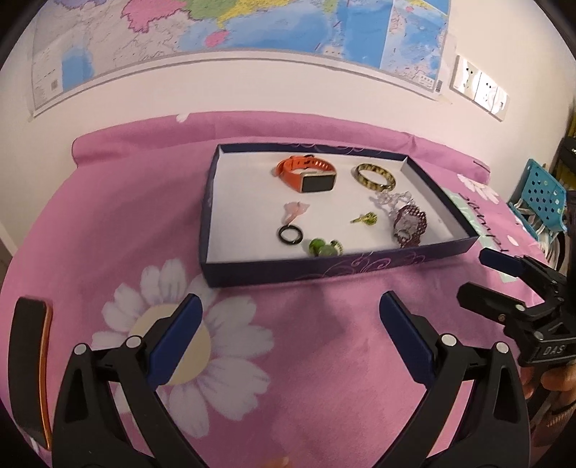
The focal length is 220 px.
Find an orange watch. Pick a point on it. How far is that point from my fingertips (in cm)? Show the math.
Where the fingertips would meet: pixel (289, 290), depth: about 13.1 cm
Orange watch: pixel (319, 181), depth: about 24.2 cm
Forward = object depth - fingertip depth = 24.2 - 13.1 = 11.1 cm
Right of the fingertips: about 3.3 cm
Down from the fingertips: about -9.2 cm
Total distance = sqrt(forward^2 + right^2 + down^2) = sqrt(11.1^2 + 3.3^2 + (-9.2)^2) = 14.8 cm
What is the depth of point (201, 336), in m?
0.128
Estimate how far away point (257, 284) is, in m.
0.161
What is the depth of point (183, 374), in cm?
10.7
